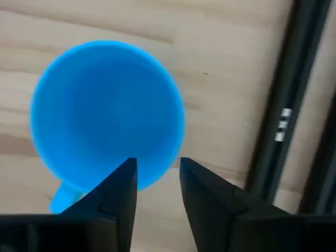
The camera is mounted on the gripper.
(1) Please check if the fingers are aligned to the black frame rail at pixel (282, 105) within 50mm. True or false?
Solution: False.
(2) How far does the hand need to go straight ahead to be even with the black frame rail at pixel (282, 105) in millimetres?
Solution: 96mm.
